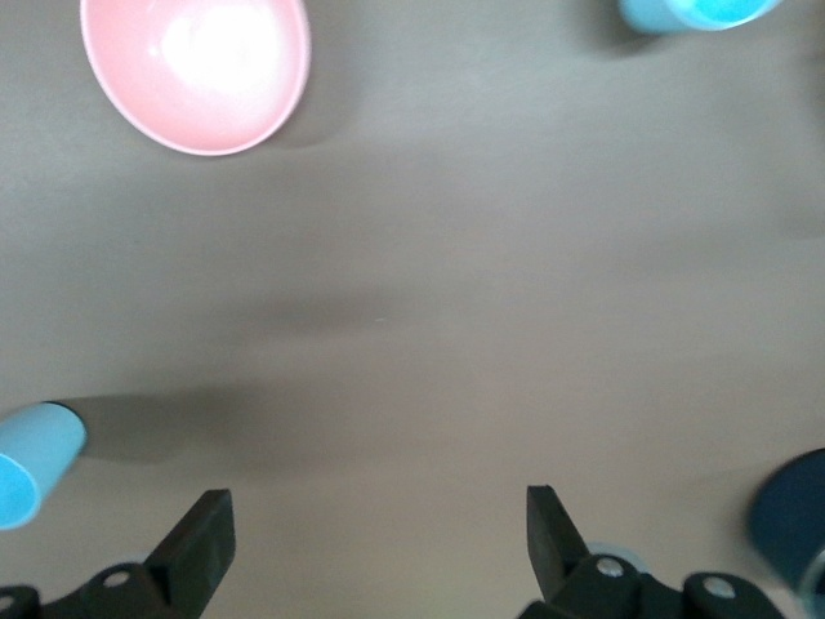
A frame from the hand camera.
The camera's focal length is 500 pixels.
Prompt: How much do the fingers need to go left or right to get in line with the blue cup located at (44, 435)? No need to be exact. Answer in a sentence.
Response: Centering the tool tip on the blue cup located at (44, 435) calls for a sideways translation of 30 cm left.

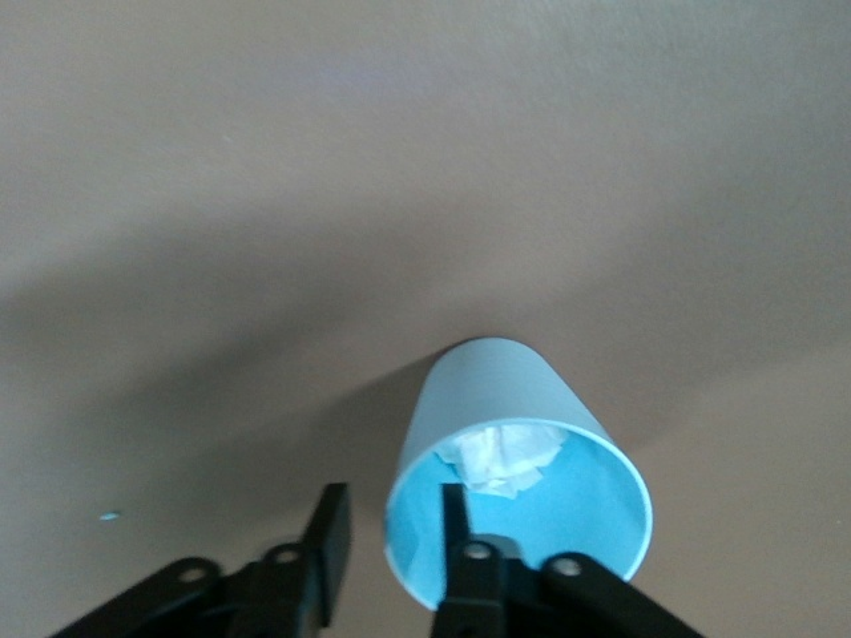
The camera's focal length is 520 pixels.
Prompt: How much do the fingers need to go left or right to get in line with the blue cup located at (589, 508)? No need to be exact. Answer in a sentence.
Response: Centering the tool tip on the blue cup located at (589, 508) calls for a sideways translation of 6 cm right.

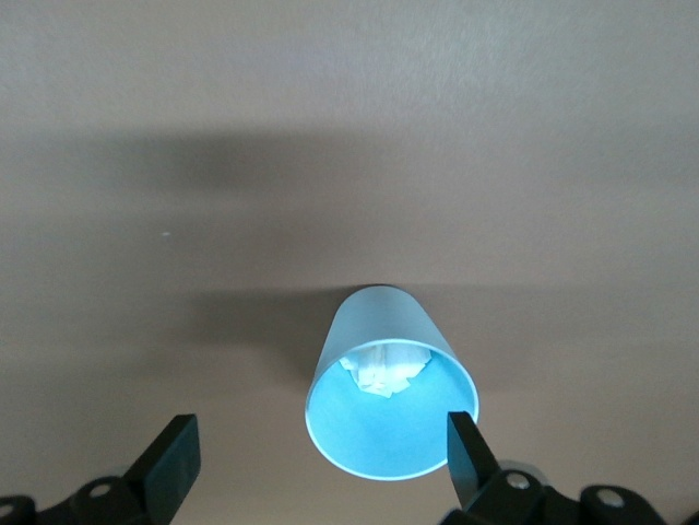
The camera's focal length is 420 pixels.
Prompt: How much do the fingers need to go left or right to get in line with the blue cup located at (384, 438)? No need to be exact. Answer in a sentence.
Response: Centering the tool tip on the blue cup located at (384, 438) calls for a sideways translation of 3 cm right.

